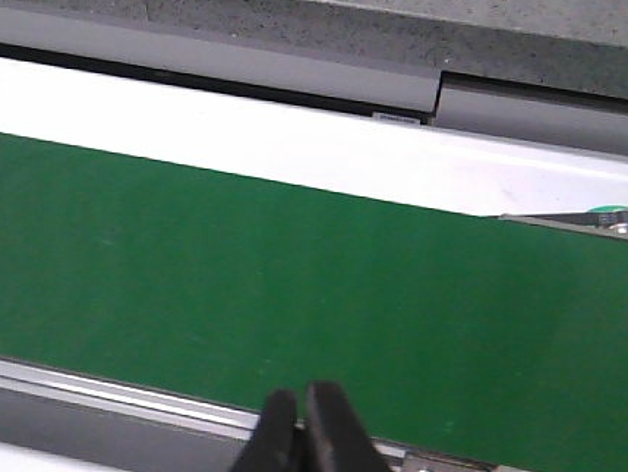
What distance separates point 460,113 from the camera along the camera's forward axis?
573mm

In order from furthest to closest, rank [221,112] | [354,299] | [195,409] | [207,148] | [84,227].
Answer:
1. [221,112]
2. [207,148]
3. [84,227]
4. [354,299]
5. [195,409]

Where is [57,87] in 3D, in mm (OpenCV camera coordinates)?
(-208, -120, 584)

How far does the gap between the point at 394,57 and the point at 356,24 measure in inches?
1.48

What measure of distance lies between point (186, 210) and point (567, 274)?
0.197 meters

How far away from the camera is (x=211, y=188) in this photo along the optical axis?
396mm

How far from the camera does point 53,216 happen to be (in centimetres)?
37.1

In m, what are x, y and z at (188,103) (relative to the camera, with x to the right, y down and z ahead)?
(-0.101, -0.106, 0.579)

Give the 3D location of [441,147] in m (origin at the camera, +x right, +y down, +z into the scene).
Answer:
(0.097, -0.068, 0.555)

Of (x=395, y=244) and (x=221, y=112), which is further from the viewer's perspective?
(x=221, y=112)

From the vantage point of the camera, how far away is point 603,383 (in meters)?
0.316

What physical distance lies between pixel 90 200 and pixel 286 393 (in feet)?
0.982

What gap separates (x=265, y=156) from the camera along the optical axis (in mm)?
535

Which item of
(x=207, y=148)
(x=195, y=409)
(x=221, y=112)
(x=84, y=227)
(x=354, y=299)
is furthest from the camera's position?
(x=221, y=112)

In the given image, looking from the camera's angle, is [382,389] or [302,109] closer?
[382,389]

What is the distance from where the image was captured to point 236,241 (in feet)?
1.205

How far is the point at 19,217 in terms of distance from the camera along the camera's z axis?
36.8cm

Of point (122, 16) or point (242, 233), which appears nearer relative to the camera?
point (242, 233)

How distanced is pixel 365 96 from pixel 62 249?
304 mm

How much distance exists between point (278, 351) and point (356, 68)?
309 millimetres

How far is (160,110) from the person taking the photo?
570mm

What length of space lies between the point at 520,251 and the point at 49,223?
24.2 centimetres

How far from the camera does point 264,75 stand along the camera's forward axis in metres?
0.583
